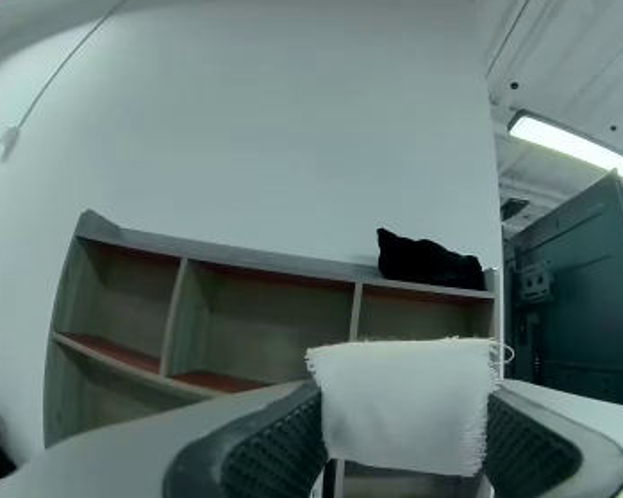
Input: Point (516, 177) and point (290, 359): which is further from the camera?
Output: Point (516, 177).
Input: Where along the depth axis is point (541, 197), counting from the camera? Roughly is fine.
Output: 196 cm.
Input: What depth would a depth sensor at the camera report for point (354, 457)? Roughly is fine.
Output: 10 cm.
